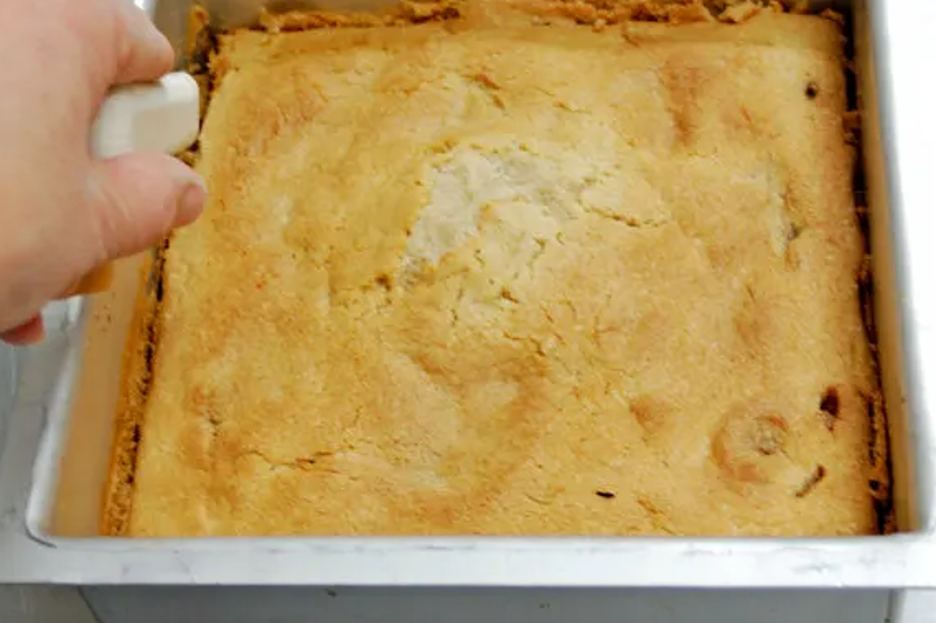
Ignore everything else; how wide is the baked cake? A rough figure will do. Tell me briefly.
Answer:
About 0.19 m across.
Need depth of the baked cake from the camera. A rough figure will do. Tell me briefly.
Answer:
Approximately 0.51 m.
